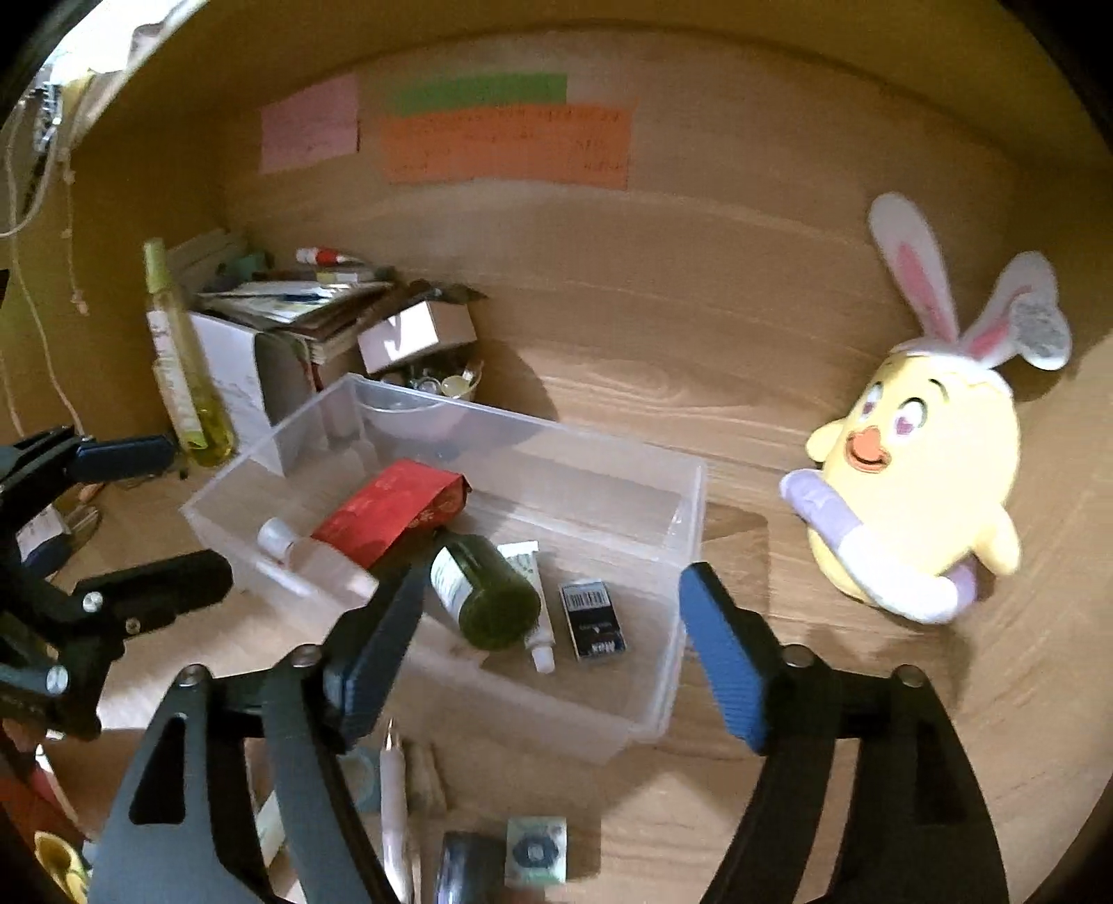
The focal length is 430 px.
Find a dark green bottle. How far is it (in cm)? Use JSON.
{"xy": [486, 592], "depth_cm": 18.7}
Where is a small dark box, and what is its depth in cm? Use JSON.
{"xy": [592, 620], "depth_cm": 22.4}
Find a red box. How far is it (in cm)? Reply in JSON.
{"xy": [392, 511], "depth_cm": 24.9}
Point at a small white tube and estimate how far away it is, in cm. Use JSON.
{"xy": [542, 636], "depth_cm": 20.4}
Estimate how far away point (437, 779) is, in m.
0.15
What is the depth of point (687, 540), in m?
0.19
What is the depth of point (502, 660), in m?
0.21
